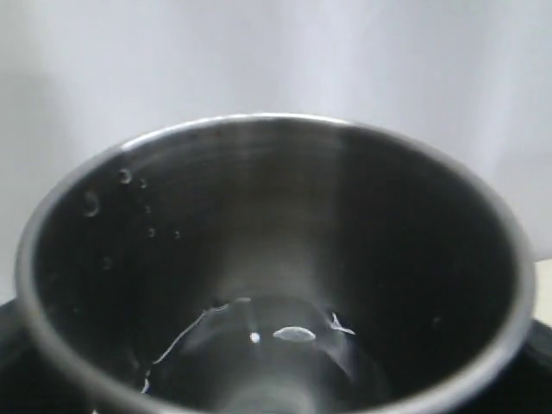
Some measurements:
Query: How far back from the lens is the point at column 429, row 34?
Options: 0.19 meters | 0.30 meters
Result: 0.30 meters
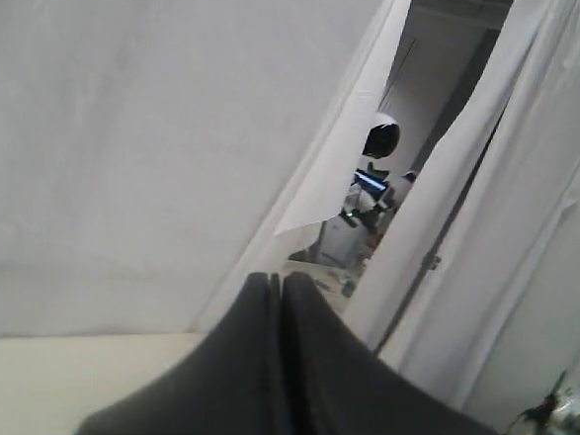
Query: How far back from the lens is the point at column 82, row 374?
Options: 2.56 meters | 0.78 meters | 1.41 meters
Result: 0.78 meters
